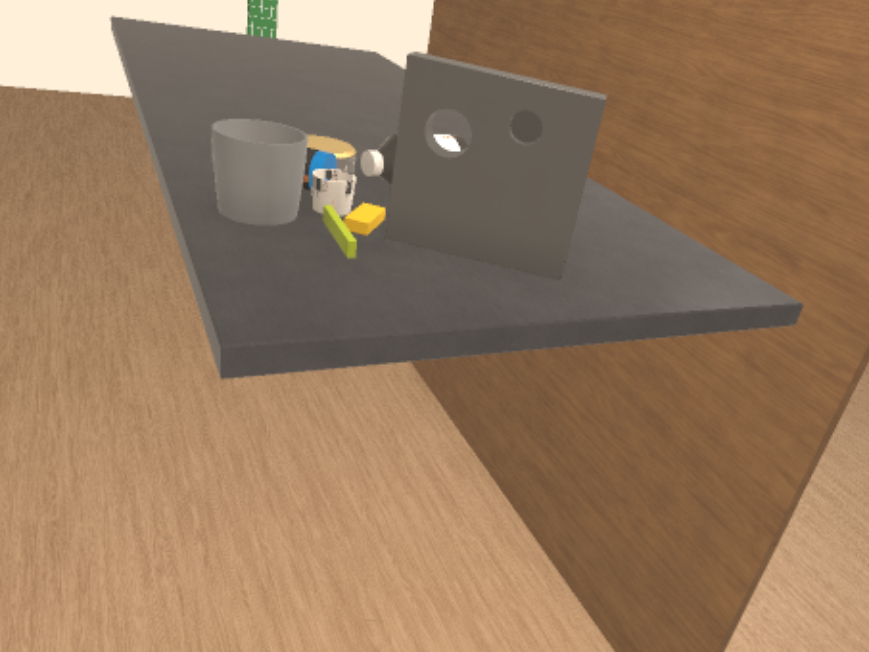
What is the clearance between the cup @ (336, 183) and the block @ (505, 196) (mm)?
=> 56 mm
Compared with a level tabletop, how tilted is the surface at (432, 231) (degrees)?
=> 90°
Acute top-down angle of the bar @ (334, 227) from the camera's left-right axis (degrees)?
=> 69°
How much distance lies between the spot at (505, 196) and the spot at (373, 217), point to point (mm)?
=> 149 mm
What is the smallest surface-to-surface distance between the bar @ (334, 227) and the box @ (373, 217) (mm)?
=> 7 mm
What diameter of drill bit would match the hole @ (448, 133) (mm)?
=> 47 mm
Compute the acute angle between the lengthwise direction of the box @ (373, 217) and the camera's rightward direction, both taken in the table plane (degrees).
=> 75°
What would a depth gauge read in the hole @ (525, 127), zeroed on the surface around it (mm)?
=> 11 mm
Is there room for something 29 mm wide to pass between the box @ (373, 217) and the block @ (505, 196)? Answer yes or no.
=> no
